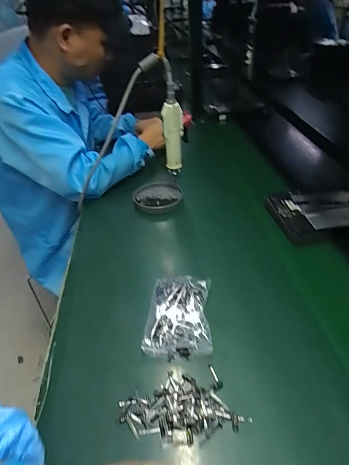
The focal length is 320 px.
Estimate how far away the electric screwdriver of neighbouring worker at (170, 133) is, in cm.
70.2
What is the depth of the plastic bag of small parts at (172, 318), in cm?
48.3
